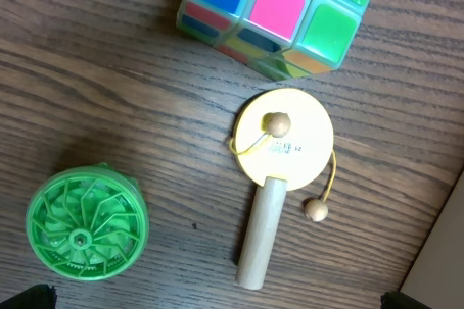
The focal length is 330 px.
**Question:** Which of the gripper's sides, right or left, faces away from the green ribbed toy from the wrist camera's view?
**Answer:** Right

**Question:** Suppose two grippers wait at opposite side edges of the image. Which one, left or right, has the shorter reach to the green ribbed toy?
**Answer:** Left

